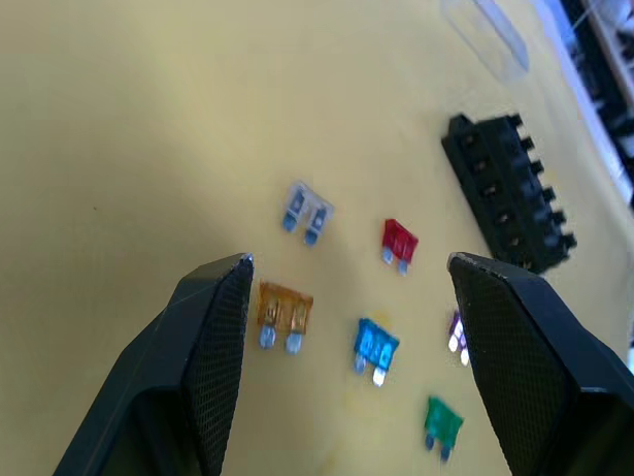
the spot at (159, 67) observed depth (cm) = 13
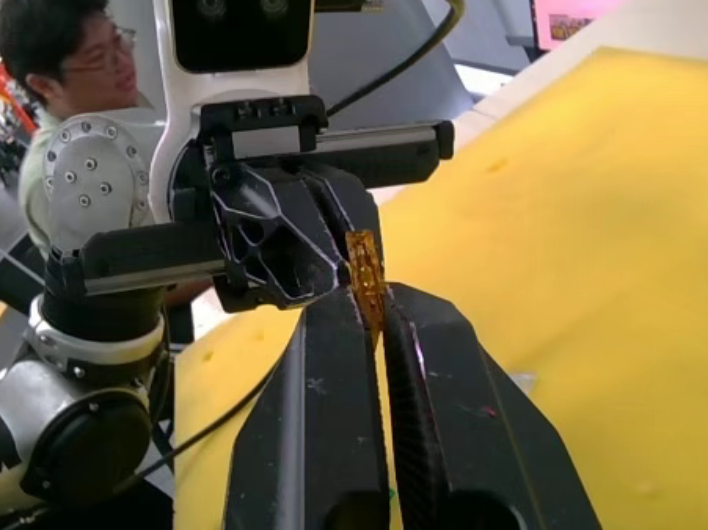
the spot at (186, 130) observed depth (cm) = 19
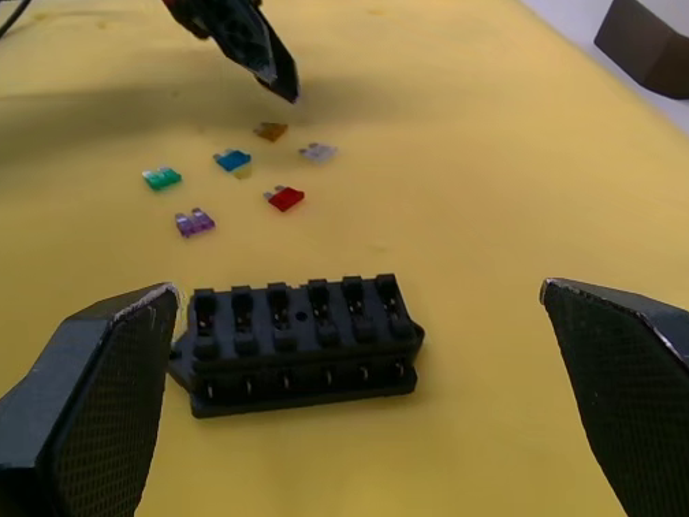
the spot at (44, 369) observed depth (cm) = 6
